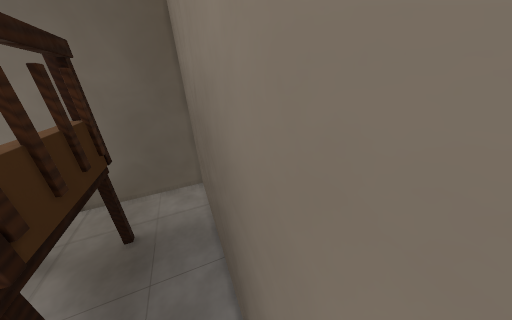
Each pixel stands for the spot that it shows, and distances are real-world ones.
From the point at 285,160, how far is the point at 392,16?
4.41 inches

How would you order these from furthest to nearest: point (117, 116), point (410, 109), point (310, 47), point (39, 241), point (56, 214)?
point (117, 116) > point (56, 214) > point (39, 241) > point (310, 47) > point (410, 109)

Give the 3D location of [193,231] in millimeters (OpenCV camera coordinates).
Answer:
(-486, 555, 1405)

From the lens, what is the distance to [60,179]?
660mm

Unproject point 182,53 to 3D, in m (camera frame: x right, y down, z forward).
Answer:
(-0.414, -0.600, 1.018)

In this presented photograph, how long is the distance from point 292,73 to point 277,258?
0.217m

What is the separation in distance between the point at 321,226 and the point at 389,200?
6.1cm

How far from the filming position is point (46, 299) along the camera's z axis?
1.002 metres

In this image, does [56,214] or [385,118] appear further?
[56,214]

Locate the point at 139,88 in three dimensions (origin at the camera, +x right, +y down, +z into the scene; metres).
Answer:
(-1.000, -0.614, 1.552)

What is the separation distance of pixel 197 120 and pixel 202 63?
558 millimetres

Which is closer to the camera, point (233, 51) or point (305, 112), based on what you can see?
point (305, 112)

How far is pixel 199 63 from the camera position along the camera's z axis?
51.3 centimetres

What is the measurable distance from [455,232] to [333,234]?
0.067 m

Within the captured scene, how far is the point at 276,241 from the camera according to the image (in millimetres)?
225

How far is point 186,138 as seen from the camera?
1.846 metres

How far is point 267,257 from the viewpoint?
27.6cm

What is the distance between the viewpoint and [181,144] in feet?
6.063

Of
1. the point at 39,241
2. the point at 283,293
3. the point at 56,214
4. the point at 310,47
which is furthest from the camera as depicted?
the point at 56,214

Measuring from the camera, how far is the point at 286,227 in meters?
0.189

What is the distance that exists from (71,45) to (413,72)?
203.3 centimetres

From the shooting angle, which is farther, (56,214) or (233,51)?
(56,214)

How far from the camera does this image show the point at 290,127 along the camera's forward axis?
0.143 meters
